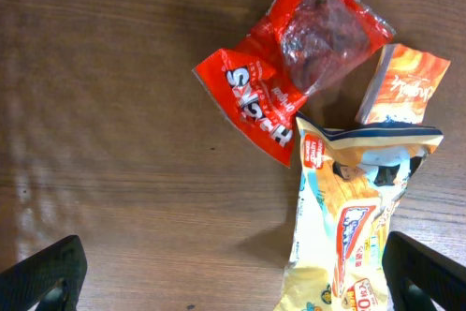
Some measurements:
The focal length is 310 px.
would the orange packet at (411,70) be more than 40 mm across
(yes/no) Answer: yes
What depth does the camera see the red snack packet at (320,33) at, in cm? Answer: 24.2 cm
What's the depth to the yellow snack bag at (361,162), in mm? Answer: 247 mm
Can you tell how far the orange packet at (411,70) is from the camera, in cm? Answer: 25.6 cm
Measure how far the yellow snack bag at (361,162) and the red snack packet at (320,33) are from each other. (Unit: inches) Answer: 4.3 in
